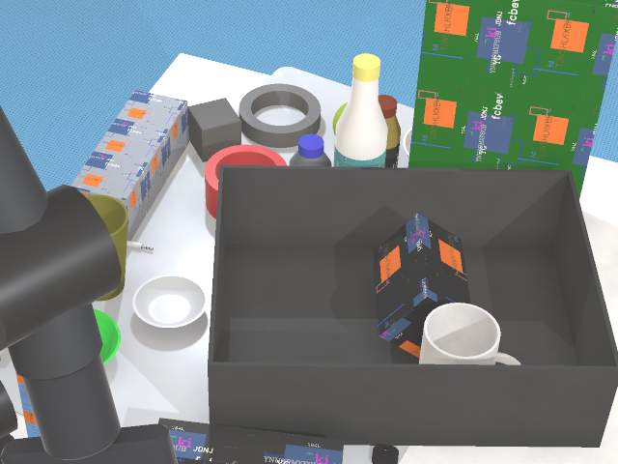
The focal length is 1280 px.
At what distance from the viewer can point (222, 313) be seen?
1436mm

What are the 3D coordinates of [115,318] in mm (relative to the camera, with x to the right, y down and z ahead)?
(-216, 96, 1429)

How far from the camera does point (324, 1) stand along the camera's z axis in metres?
3.44

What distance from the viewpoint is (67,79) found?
3145mm

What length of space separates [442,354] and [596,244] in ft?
1.21

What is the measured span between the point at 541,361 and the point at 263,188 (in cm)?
36.6

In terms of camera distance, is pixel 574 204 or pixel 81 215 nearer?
pixel 81 215

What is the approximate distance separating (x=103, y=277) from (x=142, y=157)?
2.278ft

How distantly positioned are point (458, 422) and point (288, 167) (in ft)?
1.16

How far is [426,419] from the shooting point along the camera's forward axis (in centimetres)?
128.3

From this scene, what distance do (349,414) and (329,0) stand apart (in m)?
2.31

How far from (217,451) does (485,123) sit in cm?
49.9

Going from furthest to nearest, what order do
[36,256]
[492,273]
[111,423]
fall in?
[492,273], [111,423], [36,256]

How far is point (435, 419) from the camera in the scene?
4.209 feet

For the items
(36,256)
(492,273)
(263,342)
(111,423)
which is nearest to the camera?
(36,256)

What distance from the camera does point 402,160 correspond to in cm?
165.0

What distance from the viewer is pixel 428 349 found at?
1.28 metres

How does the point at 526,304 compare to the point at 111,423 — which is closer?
the point at 111,423

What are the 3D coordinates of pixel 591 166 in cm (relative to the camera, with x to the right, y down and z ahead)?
(36.5, -8.4, 165.6)

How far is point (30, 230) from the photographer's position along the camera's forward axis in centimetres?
82.6

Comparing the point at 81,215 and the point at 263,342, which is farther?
the point at 263,342

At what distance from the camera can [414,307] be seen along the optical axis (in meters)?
1.34

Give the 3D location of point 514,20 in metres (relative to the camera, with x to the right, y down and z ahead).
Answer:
(0.220, -0.226, 1.374)
